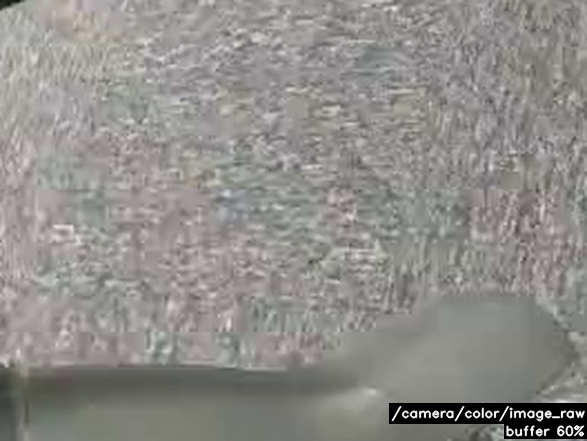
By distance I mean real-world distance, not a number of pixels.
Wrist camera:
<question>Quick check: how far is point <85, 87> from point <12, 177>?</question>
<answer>~14.6 cm</answer>
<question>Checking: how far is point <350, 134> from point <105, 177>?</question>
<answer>Roughly 36.5 cm.</answer>
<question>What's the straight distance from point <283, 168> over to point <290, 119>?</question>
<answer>Approximately 5.7 cm.</answer>
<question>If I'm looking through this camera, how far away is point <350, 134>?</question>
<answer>I'd estimate 96.0 cm.</answer>
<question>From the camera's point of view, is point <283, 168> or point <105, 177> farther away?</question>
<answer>It would be point <105, 177>.</answer>
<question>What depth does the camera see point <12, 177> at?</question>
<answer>131.6 cm, roughly.</answer>
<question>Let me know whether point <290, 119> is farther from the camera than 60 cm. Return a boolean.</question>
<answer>true</answer>
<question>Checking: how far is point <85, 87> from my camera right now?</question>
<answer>The camera is 129.3 cm from point <85, 87>.</answer>
